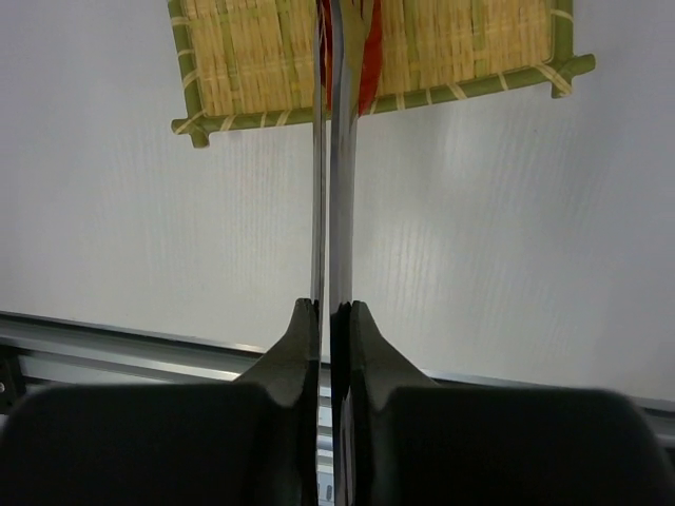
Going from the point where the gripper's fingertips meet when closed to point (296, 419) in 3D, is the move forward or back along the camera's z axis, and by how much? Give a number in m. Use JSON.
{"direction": "back", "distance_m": 0.093}

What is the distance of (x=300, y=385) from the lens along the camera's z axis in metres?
0.076

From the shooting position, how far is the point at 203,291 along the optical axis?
0.996ft

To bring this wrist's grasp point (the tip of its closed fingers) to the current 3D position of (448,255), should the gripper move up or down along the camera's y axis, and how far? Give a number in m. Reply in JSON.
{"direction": "up", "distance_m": 0.021}

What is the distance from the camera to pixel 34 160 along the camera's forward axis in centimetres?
28.6

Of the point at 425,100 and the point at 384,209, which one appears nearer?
the point at 425,100

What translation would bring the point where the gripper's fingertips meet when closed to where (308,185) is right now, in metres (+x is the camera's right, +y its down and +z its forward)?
(-0.019, -0.066, 0.115)

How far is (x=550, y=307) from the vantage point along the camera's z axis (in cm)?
27.0

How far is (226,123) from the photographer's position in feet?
0.779

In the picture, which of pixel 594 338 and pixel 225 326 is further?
pixel 225 326

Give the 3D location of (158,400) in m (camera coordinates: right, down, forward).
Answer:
(-0.015, 0.012, 0.033)

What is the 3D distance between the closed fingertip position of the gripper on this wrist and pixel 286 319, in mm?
160

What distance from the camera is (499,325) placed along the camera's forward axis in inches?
10.99

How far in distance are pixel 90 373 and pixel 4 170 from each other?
17.3 cm

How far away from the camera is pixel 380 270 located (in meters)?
0.277

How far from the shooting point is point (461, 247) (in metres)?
0.264

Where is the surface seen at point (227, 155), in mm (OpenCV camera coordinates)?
(-73, -66, 264)

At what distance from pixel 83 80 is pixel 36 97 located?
1.51 inches

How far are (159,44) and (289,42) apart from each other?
8.2cm

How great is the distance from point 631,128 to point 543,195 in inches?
2.21

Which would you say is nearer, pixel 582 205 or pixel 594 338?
pixel 582 205

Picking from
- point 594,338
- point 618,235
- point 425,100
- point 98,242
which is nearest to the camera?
point 425,100

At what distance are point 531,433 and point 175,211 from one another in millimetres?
287

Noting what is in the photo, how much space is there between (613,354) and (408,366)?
0.839 feet

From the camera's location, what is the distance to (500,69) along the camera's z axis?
0.214 metres

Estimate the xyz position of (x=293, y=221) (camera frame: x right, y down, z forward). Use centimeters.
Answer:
(-3.2, -2.4, 27.4)

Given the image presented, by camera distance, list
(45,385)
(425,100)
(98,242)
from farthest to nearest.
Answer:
(45,385)
(98,242)
(425,100)
